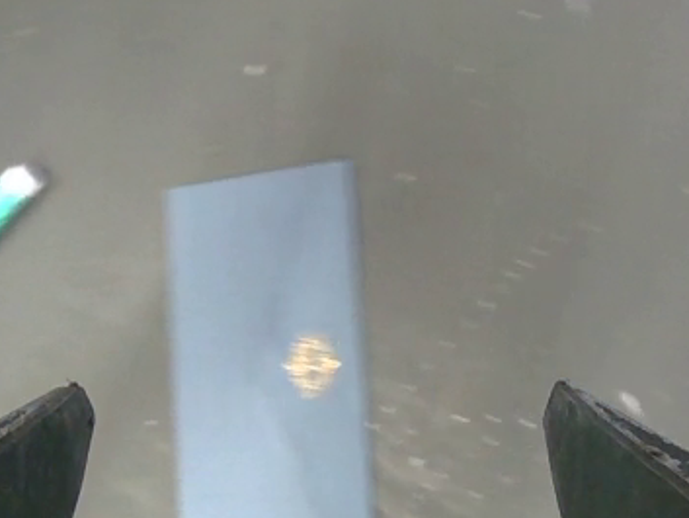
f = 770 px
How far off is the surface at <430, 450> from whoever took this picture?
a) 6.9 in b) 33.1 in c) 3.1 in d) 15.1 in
d)
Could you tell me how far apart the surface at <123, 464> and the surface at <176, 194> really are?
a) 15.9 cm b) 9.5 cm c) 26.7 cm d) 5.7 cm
a)
